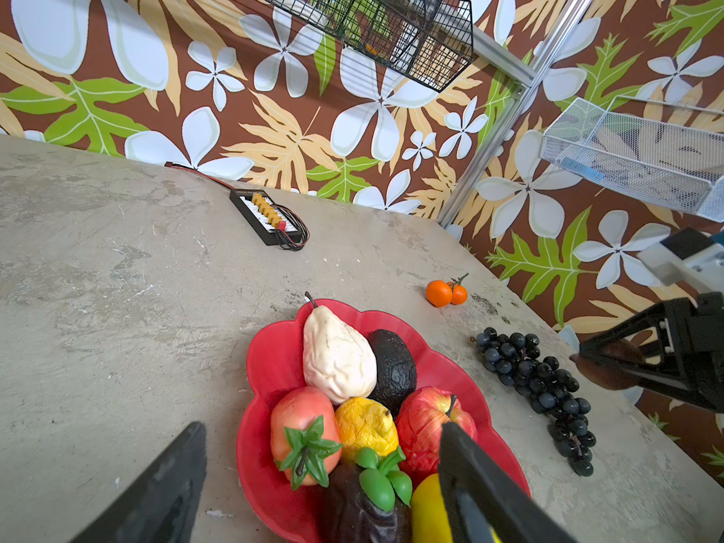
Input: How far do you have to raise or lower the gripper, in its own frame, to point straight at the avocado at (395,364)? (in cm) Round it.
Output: You'd move 12 cm down.
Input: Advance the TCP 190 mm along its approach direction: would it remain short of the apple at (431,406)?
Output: Nope
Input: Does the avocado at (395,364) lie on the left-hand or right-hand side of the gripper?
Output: Going by the photo, right.
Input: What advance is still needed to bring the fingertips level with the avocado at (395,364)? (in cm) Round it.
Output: It's 16 cm.
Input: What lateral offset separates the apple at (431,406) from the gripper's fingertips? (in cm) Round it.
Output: About 9 cm right, I think.
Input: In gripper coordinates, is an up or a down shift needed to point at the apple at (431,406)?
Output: Move down.
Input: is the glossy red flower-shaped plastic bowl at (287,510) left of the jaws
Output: Yep
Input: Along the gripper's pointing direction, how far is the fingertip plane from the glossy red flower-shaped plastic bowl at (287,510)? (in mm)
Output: 51 mm ahead.
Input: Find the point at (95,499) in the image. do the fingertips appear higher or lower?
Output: The fingertips are higher in the image.
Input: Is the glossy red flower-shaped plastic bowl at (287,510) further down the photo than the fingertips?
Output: Yep.
